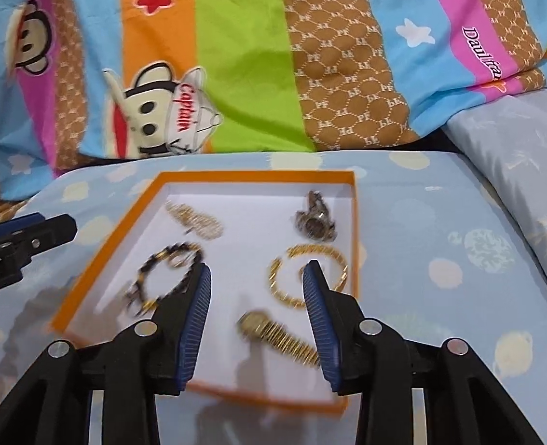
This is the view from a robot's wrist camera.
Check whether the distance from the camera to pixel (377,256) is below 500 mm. yes
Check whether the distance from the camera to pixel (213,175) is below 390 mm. yes
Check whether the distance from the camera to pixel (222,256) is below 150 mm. no
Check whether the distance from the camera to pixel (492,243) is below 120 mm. no
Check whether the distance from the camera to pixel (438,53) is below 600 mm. yes
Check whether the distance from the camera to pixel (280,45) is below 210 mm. no
